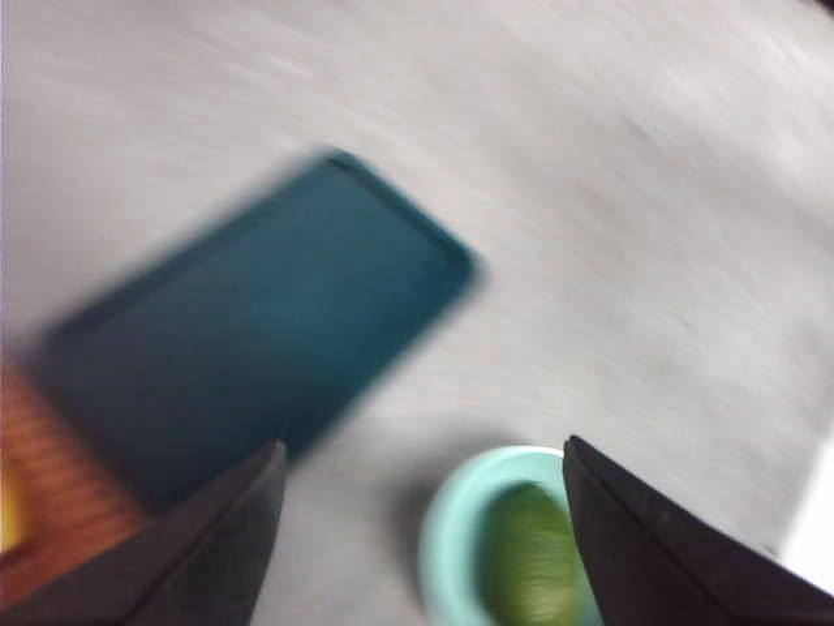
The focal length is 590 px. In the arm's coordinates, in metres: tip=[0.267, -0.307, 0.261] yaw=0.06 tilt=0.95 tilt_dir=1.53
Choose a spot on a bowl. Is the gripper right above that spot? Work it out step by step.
Bowl: pixel (452, 522)
Going straight down, the gripper lands at: (374, 611)
Gap right in the picture ≈ 0.044 m
Gap up in the picture ≈ 0.045 m
Picture right, in the arm's axes = (cos(yaw), sin(yaw)) = (cos(0.06), sin(0.06)) = (0.998, 0.060)
Picture up, in the arm's axes = (-sin(yaw), cos(yaw)) = (-0.060, 0.998)
Move = gap right × picture right + gap up × picture up = 0.044 × (0.998, 0.060) + 0.045 × (-0.060, 0.998) = (0.041, 0.048) m
Target = tip + move = (0.267, -0.307) + (0.041, 0.048) = (0.308, -0.259) m
Length of the move = √(0.041² + 0.048²) = 0.063 m
Lined up (within 0.02 m)? 0.063 ≥ 0.02, so no
